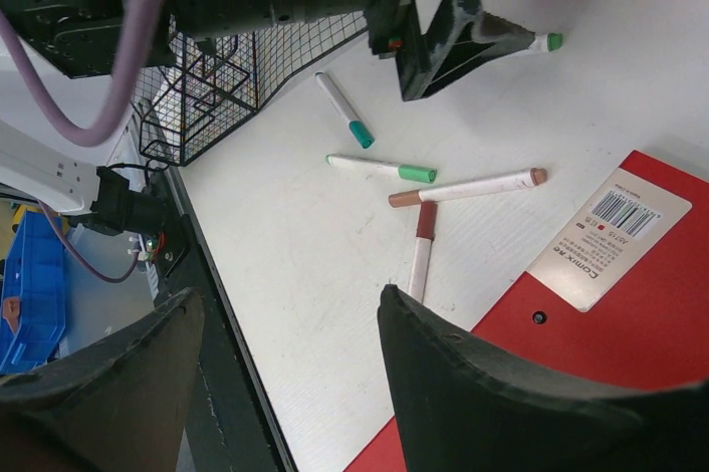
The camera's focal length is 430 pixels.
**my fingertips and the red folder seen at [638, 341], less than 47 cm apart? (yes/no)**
Yes

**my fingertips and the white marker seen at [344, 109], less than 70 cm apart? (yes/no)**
Yes

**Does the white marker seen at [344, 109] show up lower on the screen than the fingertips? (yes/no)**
No

